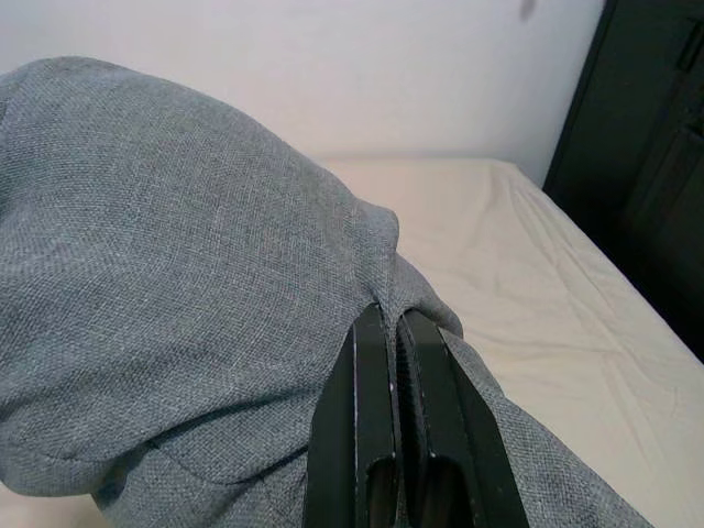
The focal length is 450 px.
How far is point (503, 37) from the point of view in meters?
0.884

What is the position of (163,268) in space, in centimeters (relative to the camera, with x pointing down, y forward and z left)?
(0.2, 10.5, 4.4)

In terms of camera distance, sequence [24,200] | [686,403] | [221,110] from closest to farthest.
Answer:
[24,200]
[221,110]
[686,403]

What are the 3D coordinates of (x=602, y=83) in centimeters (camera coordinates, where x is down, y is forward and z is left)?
(-35.1, 87.8, -49.9)

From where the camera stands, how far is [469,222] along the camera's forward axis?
846 mm

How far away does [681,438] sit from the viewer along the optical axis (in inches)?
20.52

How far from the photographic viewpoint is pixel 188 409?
9.3cm

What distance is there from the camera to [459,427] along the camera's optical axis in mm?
73

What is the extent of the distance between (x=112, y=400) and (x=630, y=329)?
726mm

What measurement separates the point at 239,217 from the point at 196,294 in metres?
0.025

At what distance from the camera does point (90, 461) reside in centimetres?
9.6

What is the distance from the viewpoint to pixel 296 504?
0.295 feet

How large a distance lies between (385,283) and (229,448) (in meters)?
0.052

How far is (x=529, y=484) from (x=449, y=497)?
0.098ft

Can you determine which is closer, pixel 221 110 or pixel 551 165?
pixel 221 110

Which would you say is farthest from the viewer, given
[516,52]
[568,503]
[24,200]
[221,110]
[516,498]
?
[516,52]

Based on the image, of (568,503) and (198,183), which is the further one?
(198,183)

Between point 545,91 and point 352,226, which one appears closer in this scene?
point 352,226

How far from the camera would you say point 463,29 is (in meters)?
0.860

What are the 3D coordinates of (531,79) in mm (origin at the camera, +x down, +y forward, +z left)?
(-388, 954, -390)

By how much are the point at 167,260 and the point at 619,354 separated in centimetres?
67.1

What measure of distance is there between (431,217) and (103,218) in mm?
779

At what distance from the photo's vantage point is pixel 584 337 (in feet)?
2.098
